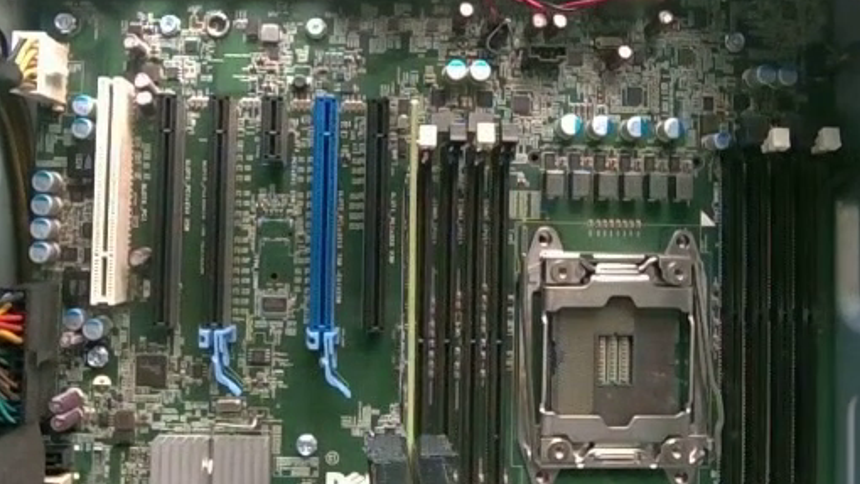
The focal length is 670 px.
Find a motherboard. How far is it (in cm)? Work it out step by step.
Pixel: (334, 225)
Edge pixels: (63, 284), (802, 277)
Size in the image = sqrt((802 - 63)**2 + (284 - 277)**2) = 739 px
Physical size ~ 29.5 cm
Distance = focal length * physical size / size in the image = 670 * 29.5 / 739 = 26.7 cm
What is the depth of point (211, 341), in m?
0.248
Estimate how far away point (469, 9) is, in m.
0.257
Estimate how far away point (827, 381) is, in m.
0.267
